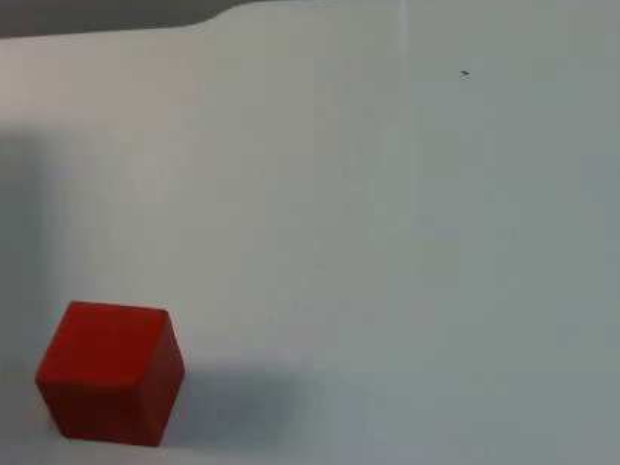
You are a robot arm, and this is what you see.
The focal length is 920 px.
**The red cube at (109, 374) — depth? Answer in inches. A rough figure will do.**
~17in

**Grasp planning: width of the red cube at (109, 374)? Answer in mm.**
~72mm

